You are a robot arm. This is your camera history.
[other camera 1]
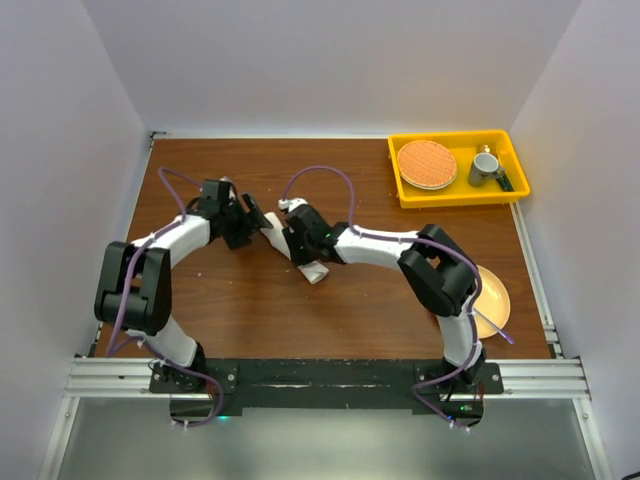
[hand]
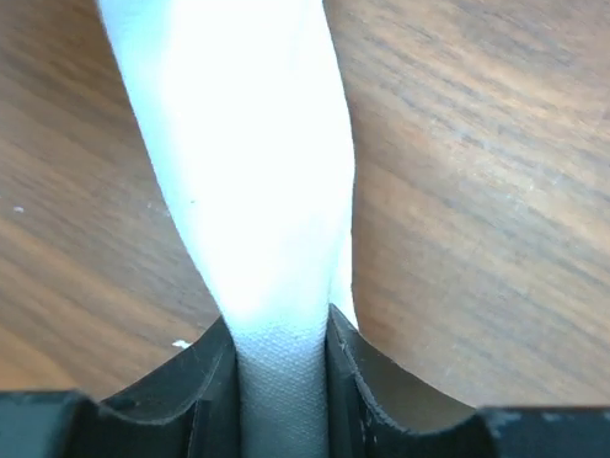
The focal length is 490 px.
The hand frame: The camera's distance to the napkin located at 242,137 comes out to 11.1 centimeters.
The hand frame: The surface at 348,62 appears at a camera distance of 14.4 centimeters.
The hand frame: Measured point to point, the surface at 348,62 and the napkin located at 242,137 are 5.1 centimeters apart.
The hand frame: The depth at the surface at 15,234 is 16.3 centimeters.
